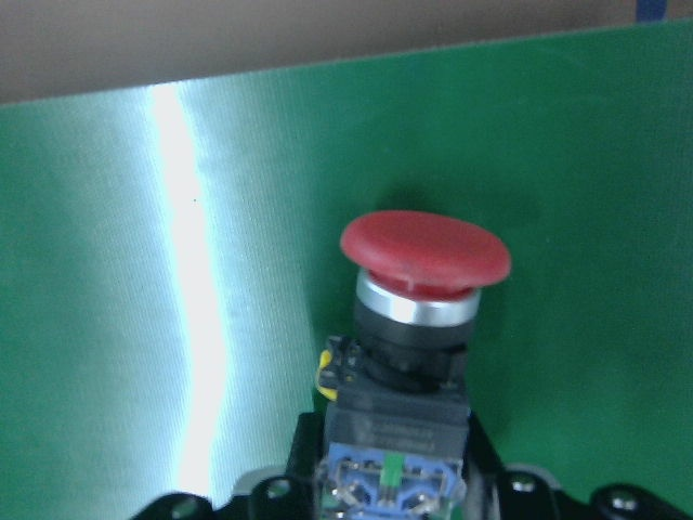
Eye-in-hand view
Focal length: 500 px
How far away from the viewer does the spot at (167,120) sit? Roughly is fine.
0.14 metres.
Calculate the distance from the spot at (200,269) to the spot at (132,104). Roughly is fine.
0.05 metres.
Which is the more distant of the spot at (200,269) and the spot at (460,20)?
The spot at (460,20).
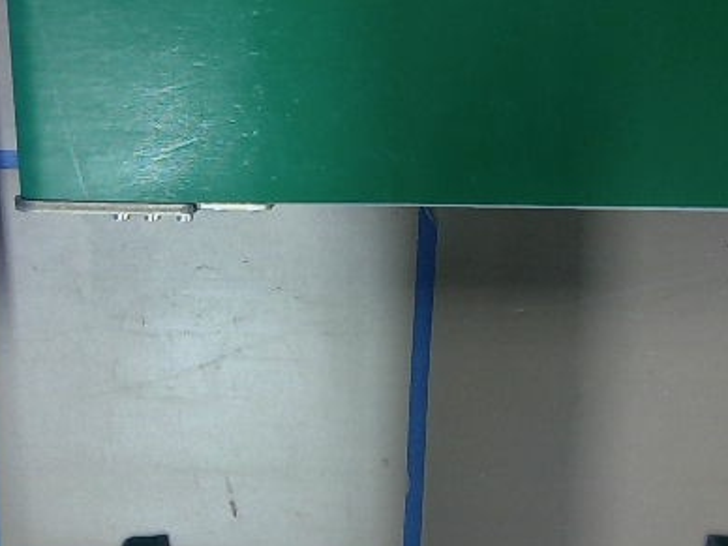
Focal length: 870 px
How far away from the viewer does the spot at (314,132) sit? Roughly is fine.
0.38 metres.
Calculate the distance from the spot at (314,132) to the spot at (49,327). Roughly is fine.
0.20 metres.
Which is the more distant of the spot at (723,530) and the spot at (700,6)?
The spot at (723,530).
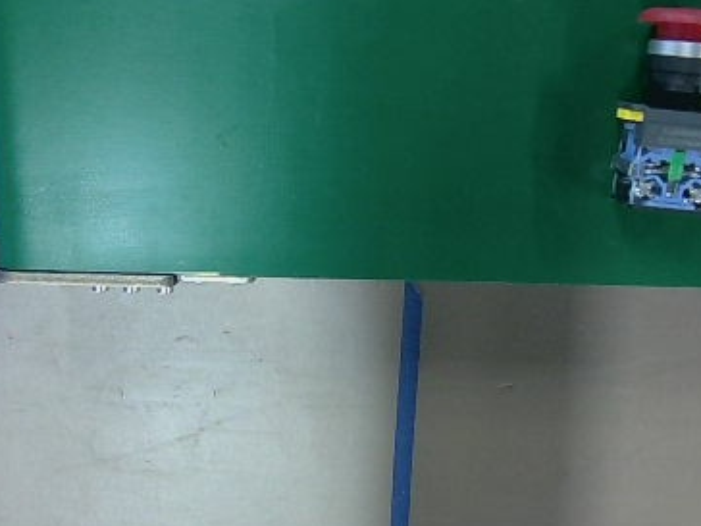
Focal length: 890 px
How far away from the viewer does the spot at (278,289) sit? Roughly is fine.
0.46 metres.
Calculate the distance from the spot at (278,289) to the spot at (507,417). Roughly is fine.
0.14 metres.
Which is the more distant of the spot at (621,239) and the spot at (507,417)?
The spot at (507,417).
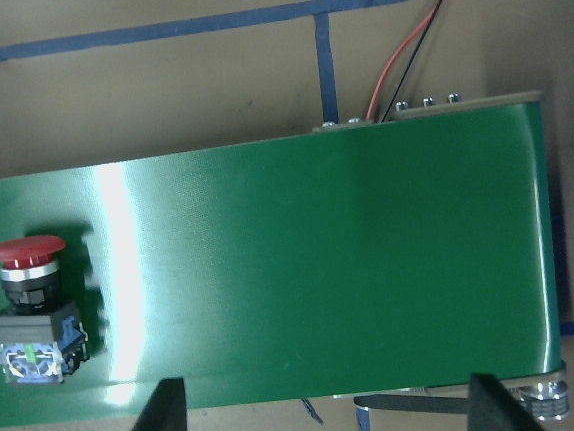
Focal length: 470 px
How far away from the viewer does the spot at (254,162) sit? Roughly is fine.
0.26 metres.
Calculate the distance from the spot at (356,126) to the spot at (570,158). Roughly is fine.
0.16 metres.
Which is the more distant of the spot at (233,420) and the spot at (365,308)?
The spot at (233,420).
